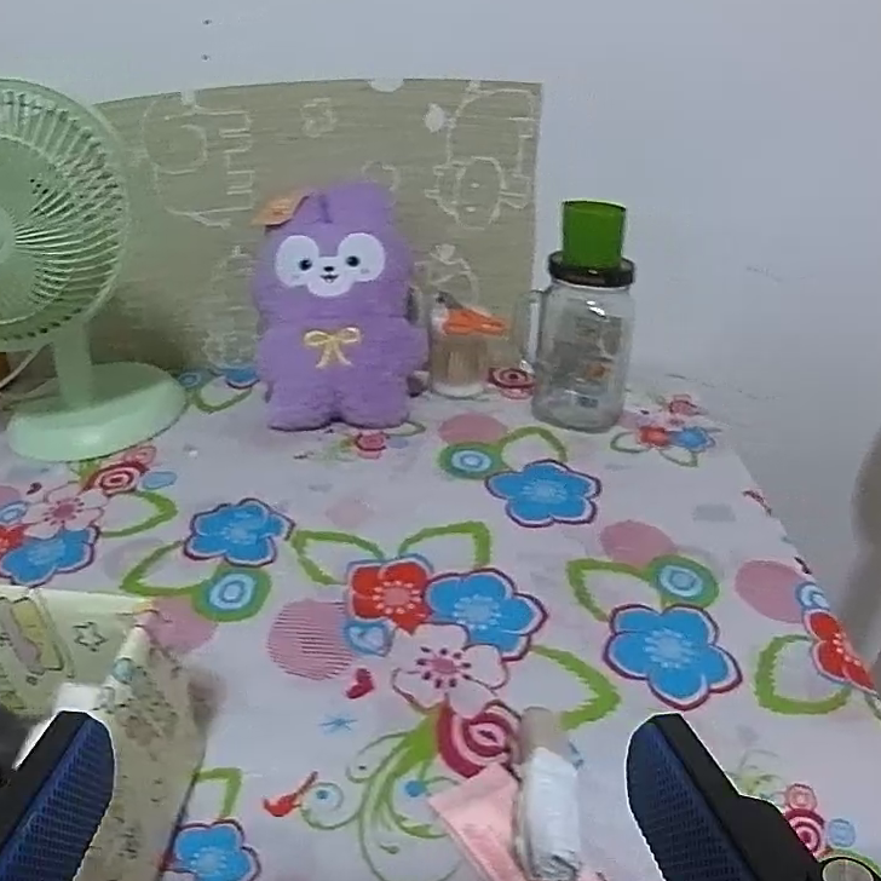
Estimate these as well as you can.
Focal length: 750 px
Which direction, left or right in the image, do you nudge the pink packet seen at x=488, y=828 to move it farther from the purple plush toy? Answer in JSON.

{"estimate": "right"}

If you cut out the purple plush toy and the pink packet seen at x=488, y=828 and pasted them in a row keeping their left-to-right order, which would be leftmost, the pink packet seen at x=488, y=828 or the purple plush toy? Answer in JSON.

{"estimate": "the purple plush toy"}

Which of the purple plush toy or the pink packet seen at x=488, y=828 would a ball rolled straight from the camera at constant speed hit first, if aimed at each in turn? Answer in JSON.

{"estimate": "the pink packet"}

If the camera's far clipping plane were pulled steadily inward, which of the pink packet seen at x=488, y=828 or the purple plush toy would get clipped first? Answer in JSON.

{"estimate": "the purple plush toy"}

